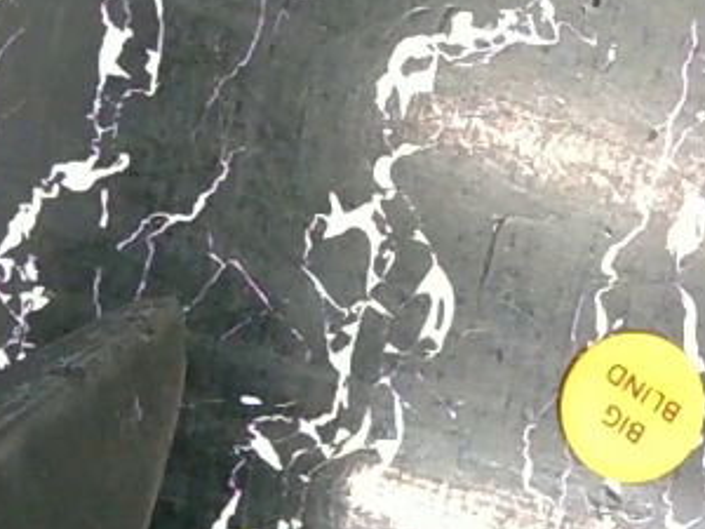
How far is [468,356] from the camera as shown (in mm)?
328

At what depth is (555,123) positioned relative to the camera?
327 millimetres

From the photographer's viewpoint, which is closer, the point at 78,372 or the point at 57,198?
the point at 78,372

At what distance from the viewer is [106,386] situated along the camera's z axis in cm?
12.7

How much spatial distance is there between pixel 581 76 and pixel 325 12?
0.09 m

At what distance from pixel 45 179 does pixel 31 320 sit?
0.04m

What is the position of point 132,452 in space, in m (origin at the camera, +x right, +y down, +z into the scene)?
(-0.027, 0.024, 0.137)

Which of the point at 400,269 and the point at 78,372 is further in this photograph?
the point at 400,269

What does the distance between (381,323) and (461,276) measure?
3.0 centimetres

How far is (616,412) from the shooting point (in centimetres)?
32.7

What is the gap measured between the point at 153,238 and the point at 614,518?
17.3 centimetres

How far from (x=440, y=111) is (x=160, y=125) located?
0.09 meters

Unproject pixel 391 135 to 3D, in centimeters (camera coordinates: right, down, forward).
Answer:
(1.3, -4.1, 32.5)

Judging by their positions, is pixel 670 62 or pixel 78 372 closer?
pixel 78 372

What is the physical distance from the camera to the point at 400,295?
32.7 cm

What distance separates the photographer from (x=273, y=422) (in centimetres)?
32.7

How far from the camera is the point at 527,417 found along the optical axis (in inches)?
12.98

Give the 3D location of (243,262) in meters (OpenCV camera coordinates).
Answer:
(-0.033, -0.001, 0.325)

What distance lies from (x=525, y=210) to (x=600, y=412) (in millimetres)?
70

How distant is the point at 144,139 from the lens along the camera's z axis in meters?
0.32

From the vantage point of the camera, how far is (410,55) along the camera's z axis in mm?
324
